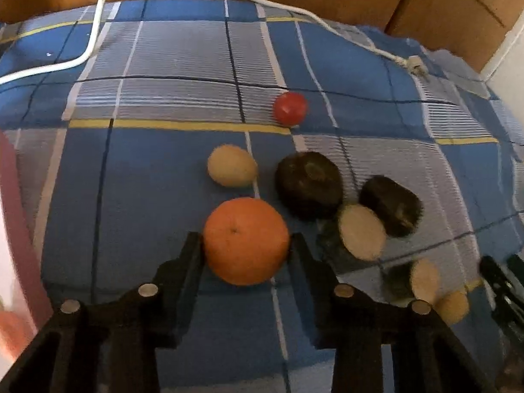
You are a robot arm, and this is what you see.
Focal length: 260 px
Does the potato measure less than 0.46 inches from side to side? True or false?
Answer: False
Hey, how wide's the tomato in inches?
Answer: 1.1
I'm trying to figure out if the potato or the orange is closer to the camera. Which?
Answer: orange
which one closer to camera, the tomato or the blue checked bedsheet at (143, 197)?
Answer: blue checked bedsheet
